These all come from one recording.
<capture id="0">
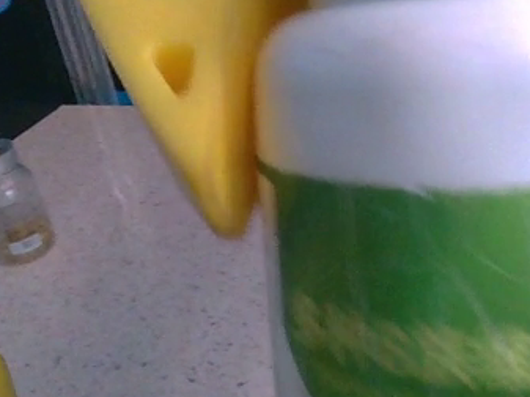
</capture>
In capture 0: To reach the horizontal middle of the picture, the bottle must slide left.
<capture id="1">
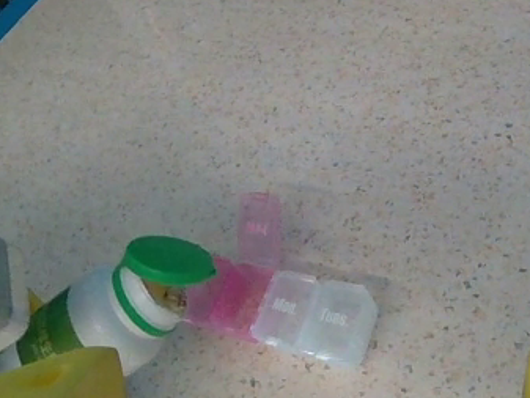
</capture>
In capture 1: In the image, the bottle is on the left.
